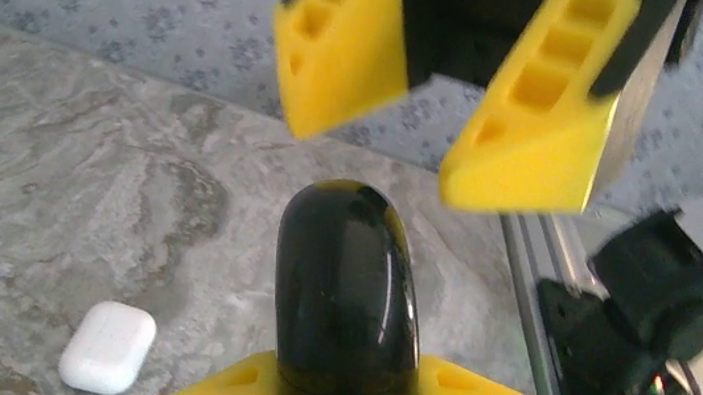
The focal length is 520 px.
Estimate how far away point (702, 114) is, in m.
0.631
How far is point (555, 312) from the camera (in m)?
0.481
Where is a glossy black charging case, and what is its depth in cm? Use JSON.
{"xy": [346, 340], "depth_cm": 6.5}
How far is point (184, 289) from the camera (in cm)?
38.5
